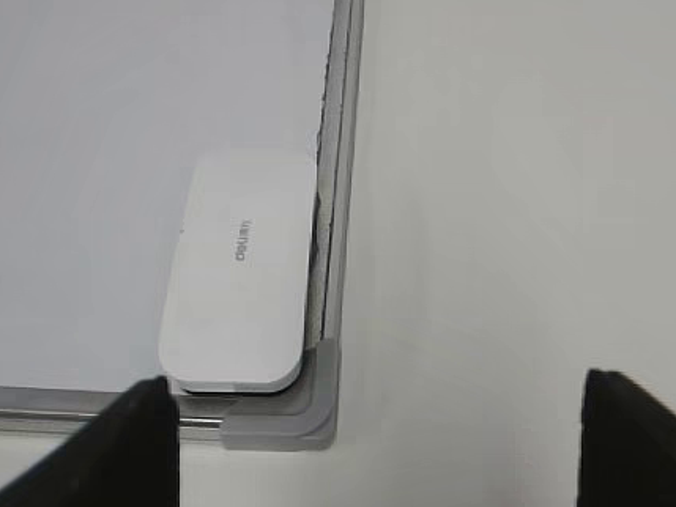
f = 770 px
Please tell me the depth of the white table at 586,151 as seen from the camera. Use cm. 43.0cm
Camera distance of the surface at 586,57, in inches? 18.7in
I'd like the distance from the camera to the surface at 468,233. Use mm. 399mm
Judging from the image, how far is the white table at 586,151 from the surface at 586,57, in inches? 3.1in
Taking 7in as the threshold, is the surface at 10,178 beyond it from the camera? yes
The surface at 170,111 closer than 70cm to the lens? yes
